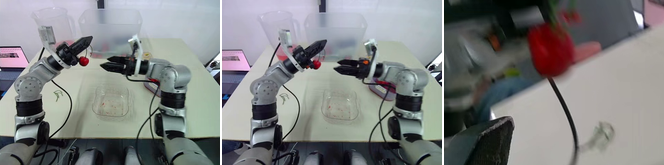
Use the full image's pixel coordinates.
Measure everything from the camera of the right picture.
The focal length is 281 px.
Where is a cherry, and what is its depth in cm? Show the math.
Pixel: (552, 49)
Opposite edges: (531, 56), (572, 42)
Apparent size = √((572 − 531)² + (56 − 42)²) = 43 px
True size ≈ 2.6 cm
Distance from the camera = focal length × true size / apparent size = 281 × 2.6 / 43 = 17.0 cm
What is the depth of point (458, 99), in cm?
27.6
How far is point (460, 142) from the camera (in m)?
0.074
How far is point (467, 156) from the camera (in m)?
0.067
